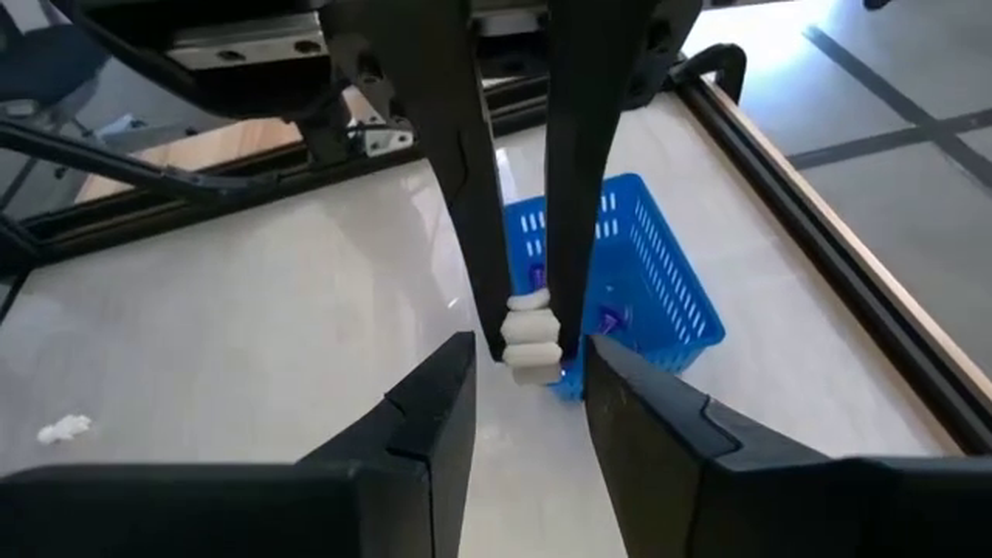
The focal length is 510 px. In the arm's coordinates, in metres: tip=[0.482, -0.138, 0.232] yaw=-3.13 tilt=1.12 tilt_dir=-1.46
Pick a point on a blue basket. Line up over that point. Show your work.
Blue basket: at (648, 307)
Spot straight below the gripper: (542, 361)
Offset right in the image ≈ 0.062 m
Offset up in the image ≈ 0.174 m
Image right, in the arm's axes = (cos(yaw), sin(yaw)) = (cos(-3.13), sin(-3.13)) = (-1.000, -0.012)
Image up, in the arm's axes = (-sin(yaw), cos(yaw)) = (0.012, -1.000)
Move = offset right * image right + offset up * image up = 0.062 * (-1.000, -0.012) + 0.174 * (0.012, -1.000) = (-0.060, -0.175) m
Goal = tip + move = (0.482, -0.138) + (-0.060, -0.175) = (0.422, -0.313) m
Length of the move = sqrt((-0.060)^2 + (-0.175)^2) = 0.185 m
Lined up to begin with (within 0.02 m)? 0.185 >= 0.02, so no
